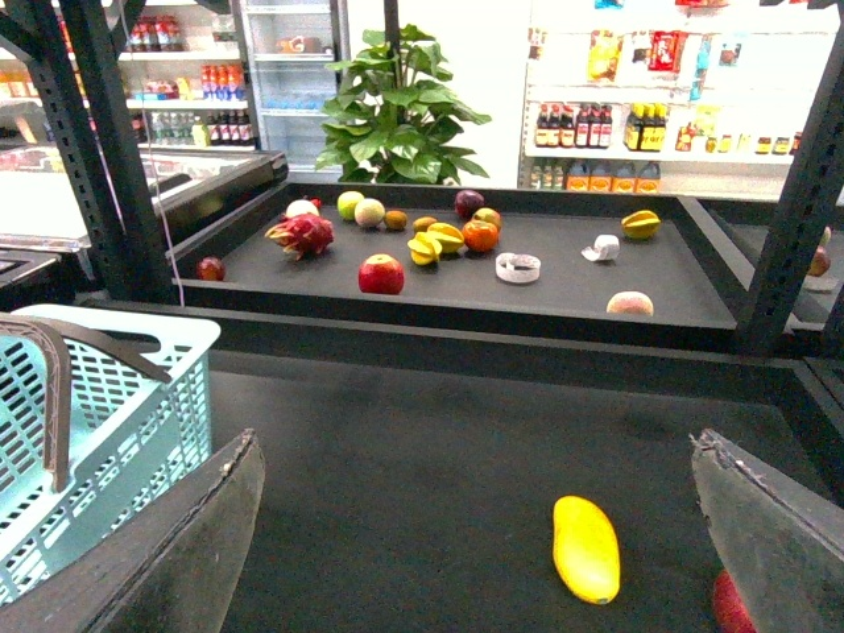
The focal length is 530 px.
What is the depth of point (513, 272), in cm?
113.1
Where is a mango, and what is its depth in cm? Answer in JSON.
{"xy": [587, 547], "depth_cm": 51.5}
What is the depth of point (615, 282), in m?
1.11
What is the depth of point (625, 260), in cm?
121.3
